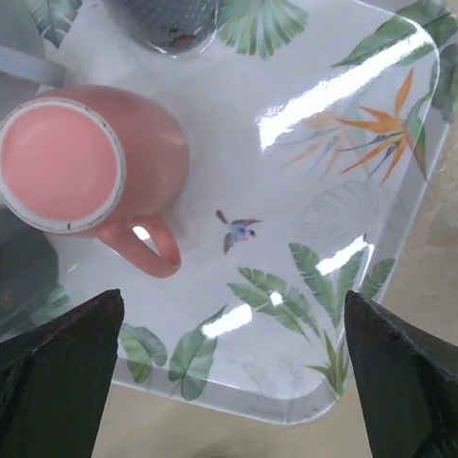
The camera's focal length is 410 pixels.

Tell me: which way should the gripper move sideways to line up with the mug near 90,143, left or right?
left
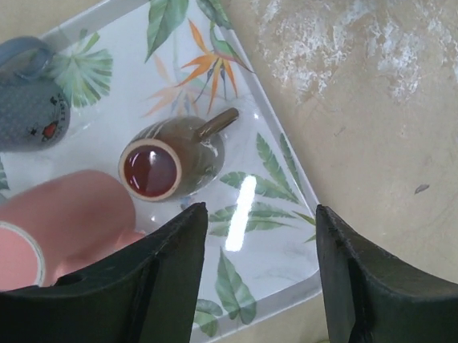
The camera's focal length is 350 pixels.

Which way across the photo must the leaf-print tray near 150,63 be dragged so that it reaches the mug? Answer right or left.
left
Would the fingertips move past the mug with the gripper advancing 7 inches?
Yes
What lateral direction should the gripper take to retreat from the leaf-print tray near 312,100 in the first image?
left
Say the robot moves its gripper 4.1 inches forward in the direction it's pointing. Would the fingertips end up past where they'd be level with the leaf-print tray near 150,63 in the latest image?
No
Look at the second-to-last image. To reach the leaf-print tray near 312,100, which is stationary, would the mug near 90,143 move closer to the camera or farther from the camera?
farther
